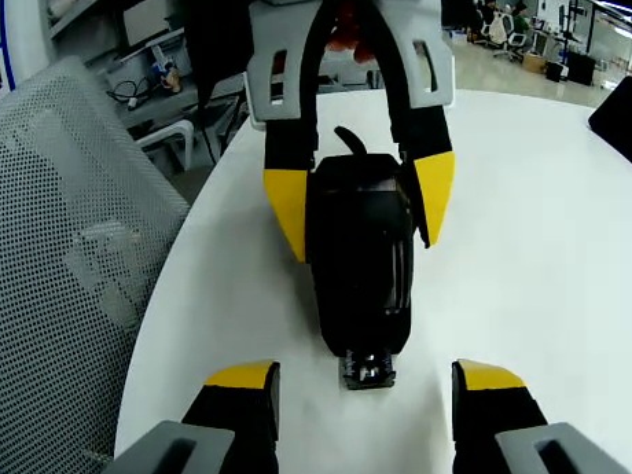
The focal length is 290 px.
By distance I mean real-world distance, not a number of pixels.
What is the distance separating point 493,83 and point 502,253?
327.3 centimetres

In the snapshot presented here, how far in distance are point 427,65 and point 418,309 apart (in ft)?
0.434

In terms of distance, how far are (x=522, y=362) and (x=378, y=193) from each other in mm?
125

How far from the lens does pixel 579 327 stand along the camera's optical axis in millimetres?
121

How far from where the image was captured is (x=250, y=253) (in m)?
0.213

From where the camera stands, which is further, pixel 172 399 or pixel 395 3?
pixel 172 399

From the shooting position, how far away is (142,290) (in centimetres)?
20.9

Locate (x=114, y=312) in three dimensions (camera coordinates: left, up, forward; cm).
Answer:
(15.9, -5.8, 18.2)

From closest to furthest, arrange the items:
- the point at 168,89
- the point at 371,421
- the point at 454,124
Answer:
the point at 371,421, the point at 454,124, the point at 168,89

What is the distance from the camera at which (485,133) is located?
29.0 cm

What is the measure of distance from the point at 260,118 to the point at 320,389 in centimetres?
13.5

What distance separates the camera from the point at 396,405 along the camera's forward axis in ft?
0.406

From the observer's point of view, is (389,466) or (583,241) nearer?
(389,466)

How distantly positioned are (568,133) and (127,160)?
1.752 feet

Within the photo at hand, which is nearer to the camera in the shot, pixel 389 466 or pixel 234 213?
pixel 389 466

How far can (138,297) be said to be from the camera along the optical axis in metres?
0.205

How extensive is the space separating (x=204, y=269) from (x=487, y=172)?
26.2cm

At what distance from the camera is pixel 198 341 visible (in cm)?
16.7

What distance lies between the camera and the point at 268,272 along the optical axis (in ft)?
0.648

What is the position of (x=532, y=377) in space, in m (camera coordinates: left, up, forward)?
(-0.114, -0.079, 0.113)

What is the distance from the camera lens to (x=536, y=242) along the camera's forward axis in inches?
6.81

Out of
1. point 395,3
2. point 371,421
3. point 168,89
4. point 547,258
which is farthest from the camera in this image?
point 168,89

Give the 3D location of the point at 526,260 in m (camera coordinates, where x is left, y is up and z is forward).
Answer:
(-0.146, -0.018, 0.165)
